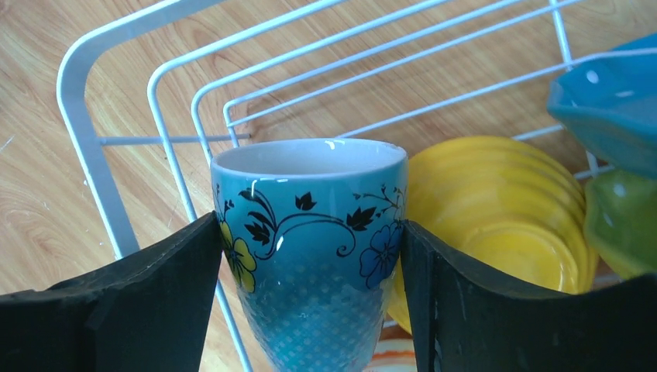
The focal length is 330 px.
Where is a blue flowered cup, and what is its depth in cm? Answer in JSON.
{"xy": [310, 186], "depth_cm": 10.2}
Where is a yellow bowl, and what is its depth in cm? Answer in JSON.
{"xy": [496, 216], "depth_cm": 14.3}
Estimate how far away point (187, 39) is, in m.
0.225
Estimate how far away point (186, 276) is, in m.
0.103
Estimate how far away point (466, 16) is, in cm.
18.4
